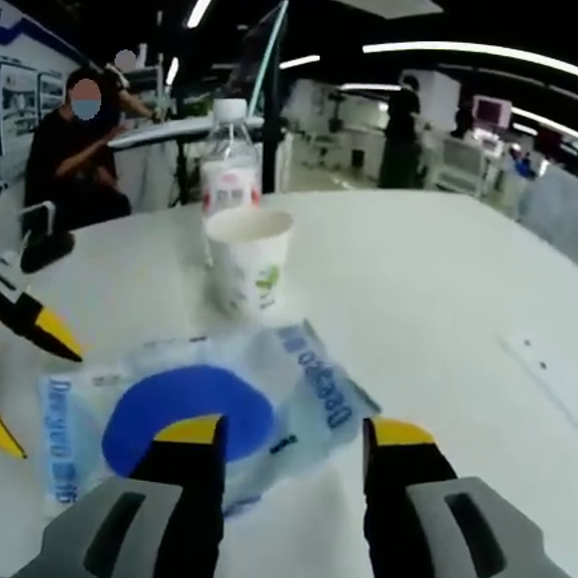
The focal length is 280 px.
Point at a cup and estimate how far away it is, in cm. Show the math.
Location: (252, 224)
Edge pixels: (249, 207), (249, 316)
Size in pixels = 316 − 207 = 109 px
True size ≈ 9.5 cm
Distance = focal length × true size / size in pixels = 280 × 9.5 / 109 = 24.4 cm
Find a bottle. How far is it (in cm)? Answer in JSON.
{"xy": [231, 177], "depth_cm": 23.5}
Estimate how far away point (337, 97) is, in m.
4.015
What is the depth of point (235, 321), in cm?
23.8
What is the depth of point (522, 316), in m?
0.267
